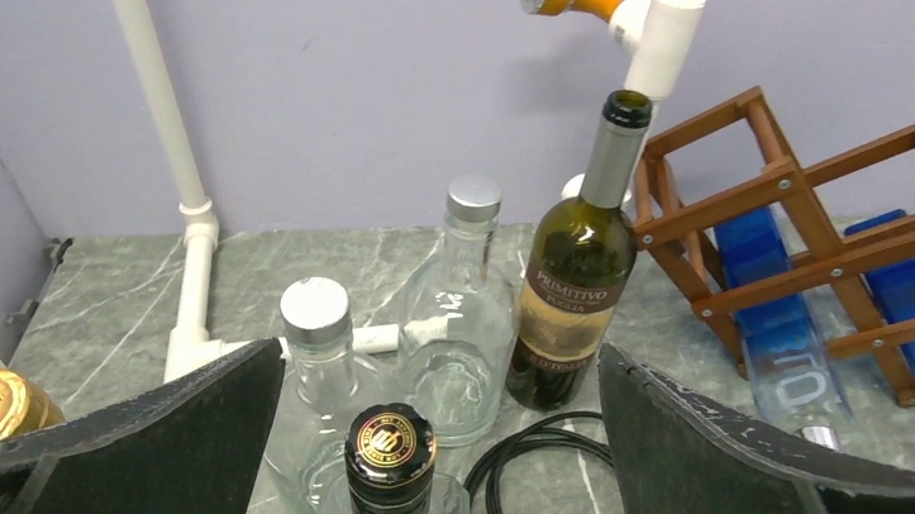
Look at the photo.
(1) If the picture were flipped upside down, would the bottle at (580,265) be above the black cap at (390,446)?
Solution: No
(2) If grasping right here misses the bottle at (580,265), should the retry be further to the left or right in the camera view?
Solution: Right
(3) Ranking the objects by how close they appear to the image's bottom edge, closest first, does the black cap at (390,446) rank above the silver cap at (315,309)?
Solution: Yes
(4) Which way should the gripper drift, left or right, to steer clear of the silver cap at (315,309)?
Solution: Right
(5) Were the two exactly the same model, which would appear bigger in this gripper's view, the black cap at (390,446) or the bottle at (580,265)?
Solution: The black cap
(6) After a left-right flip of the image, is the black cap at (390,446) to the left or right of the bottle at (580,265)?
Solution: Right
